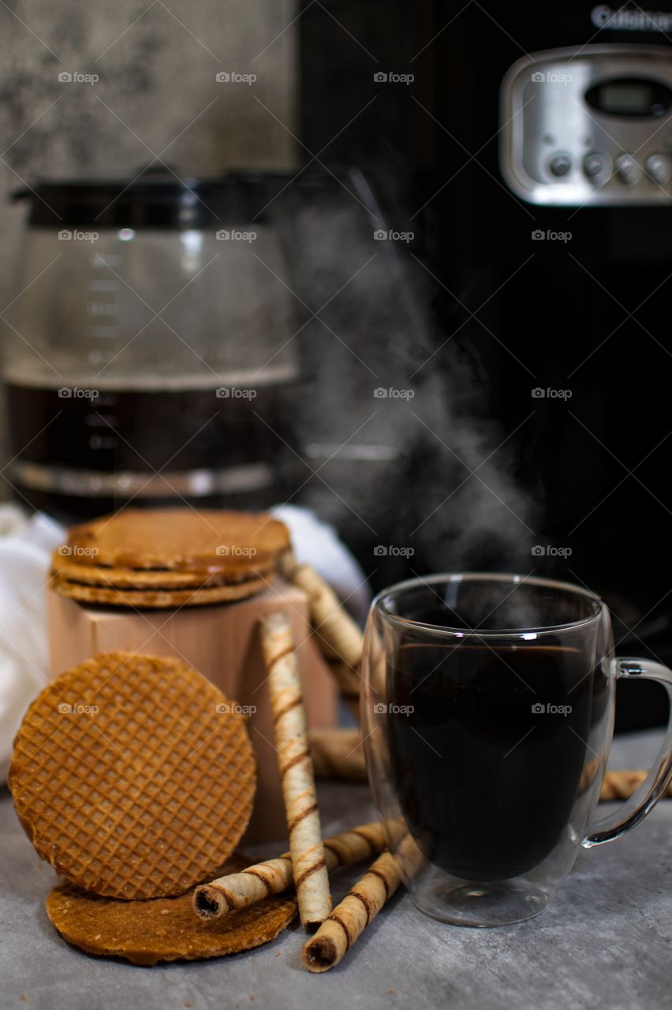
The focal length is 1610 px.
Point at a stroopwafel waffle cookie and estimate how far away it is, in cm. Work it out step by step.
Pixel: (162, 925)
Edges: (51, 922), (285, 925)
Span in pixels = √((285 − 51)² + (925 − 922)²) = 234 px
True span ≈ 8.0 cm
Depth = focal length × true span / span in pixels = 1610 × 8.0 / 234 = 55.0 cm
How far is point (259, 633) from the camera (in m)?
0.62
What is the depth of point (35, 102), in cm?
86.9
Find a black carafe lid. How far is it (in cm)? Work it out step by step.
Pixel: (158, 198)
Edges: (12, 198), (327, 183)
Span in pixels = √((327 − 12)² + (198 − 183)²) = 315 px
True span ≈ 14.9 cm
Depth = focal length × true span / span in pixels = 1610 × 14.9 / 315 = 76.2 cm
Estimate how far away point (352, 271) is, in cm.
82.5
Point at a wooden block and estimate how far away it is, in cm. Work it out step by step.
Pixel: (212, 659)
Edges: (50, 590), (333, 725)
Span in pixels = √((333 − 50)² + (725 − 590)²) = 314 px
True span ≈ 12.0 cm
Depth = focal length × true span / span in pixels = 1610 × 12.0 / 314 = 61.5 cm
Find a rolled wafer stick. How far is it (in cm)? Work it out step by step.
Pixel: (296, 771)
Edges: (275, 613), (318, 925)
Span in pixels = √((318 − 275)² + (925 − 613)²) = 315 px
True span ≈ 11.6 cm
Depth = focal length × true span / span in pixels = 1610 × 11.6 / 315 = 59.3 cm
